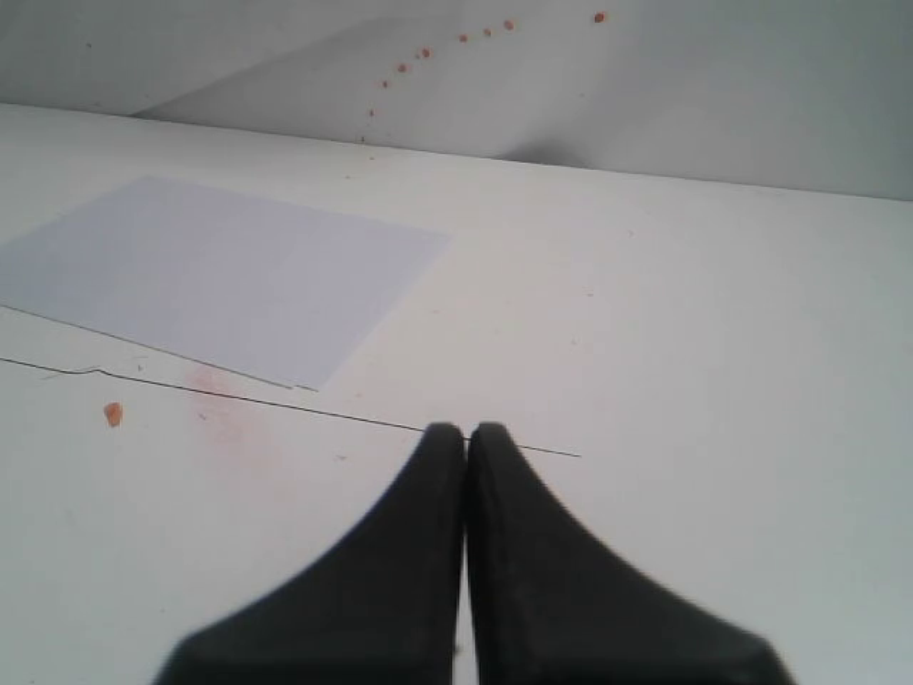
If you want to line up with the paper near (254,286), is it a left or a right move?
left

Robot, how far forward along the gripper's pointing direction is the paper from your fingertips? I need it in millimeters. A rough figure will do.
374

